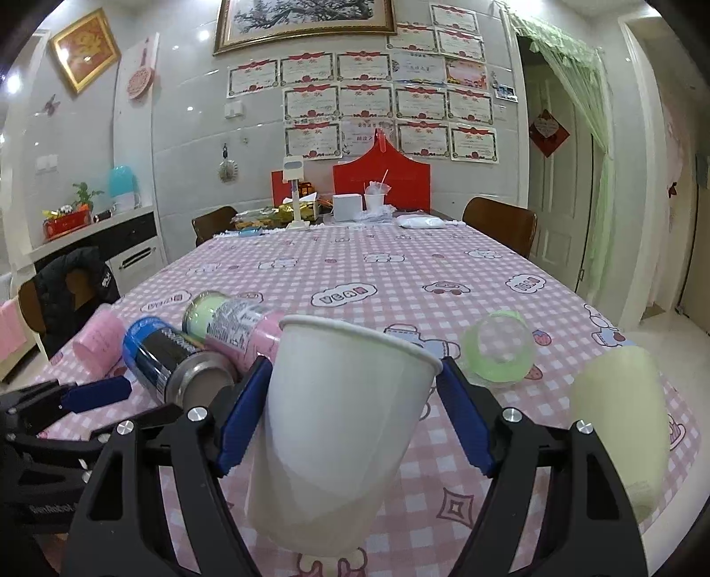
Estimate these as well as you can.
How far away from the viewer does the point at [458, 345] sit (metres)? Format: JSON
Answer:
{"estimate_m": 0.262}
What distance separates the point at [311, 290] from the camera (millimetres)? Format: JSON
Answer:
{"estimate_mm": 402}
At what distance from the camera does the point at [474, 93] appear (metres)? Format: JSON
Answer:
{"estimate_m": 1.054}
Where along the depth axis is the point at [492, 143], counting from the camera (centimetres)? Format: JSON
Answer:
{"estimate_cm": 116.4}
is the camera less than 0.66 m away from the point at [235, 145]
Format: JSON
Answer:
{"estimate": false}
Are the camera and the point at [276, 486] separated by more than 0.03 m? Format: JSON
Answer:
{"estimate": true}
